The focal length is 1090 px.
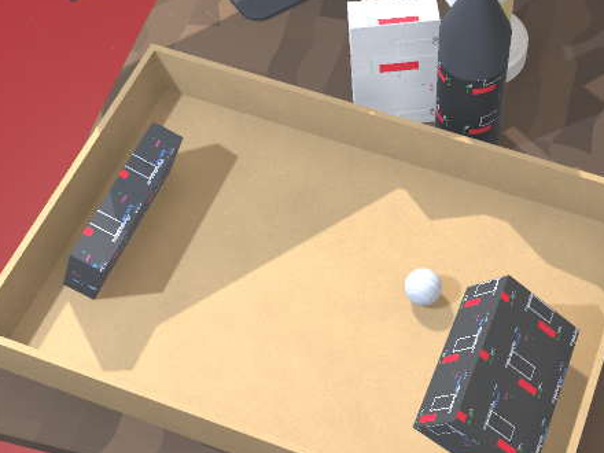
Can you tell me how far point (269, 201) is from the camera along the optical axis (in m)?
1.254

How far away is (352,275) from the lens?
3.915 feet

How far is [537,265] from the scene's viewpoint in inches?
46.50

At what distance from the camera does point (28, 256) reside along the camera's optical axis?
1.168m

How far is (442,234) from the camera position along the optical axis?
1212 millimetres

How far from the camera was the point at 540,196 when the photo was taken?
3.982ft

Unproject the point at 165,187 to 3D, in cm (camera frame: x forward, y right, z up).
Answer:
(127.5, -15.6, 4.5)

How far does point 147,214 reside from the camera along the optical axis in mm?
1256

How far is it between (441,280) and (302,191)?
0.196 meters

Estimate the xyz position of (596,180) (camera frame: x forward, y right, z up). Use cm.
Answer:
(114.9, 31.5, 4.9)

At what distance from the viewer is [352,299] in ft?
3.862

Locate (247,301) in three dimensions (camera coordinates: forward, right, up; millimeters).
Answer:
(1186, -58, -81)

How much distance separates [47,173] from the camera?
2.179 m

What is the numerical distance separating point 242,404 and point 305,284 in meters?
0.151
